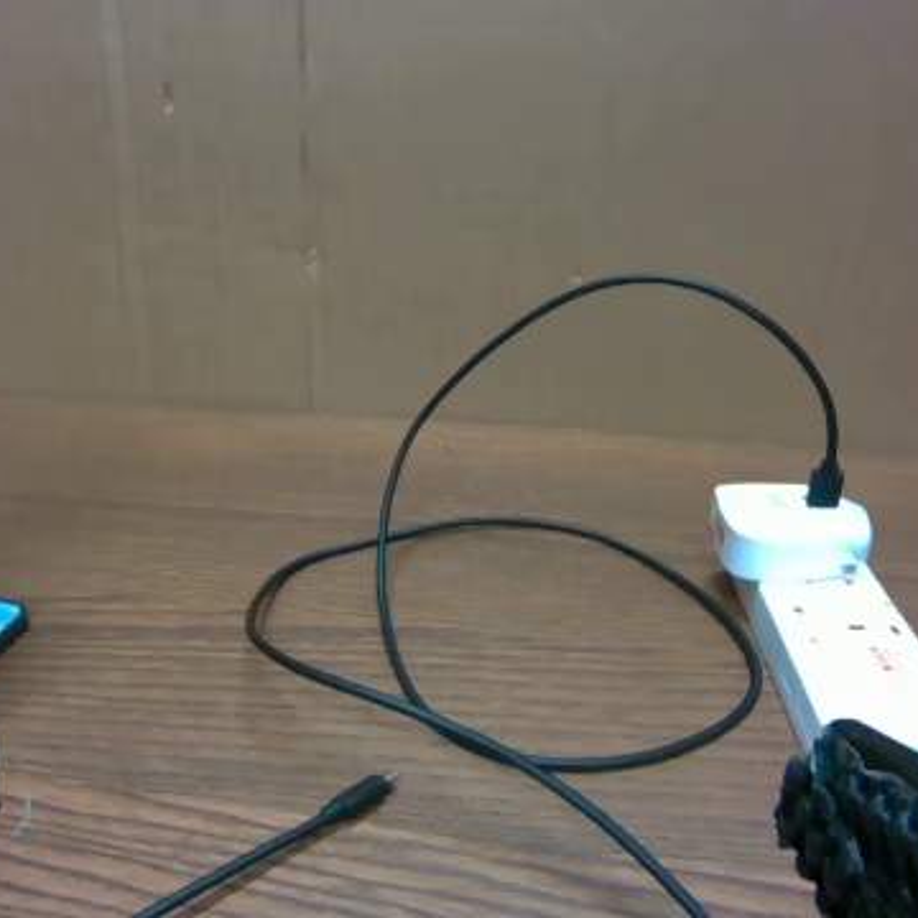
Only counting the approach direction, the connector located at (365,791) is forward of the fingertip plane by 15.6 centimeters.
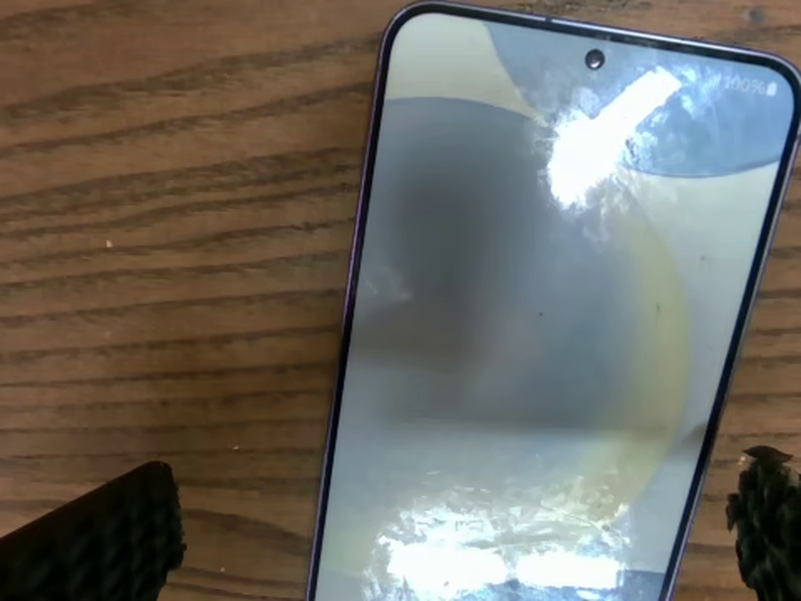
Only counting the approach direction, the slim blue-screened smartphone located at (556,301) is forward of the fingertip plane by 2.1 centimeters.
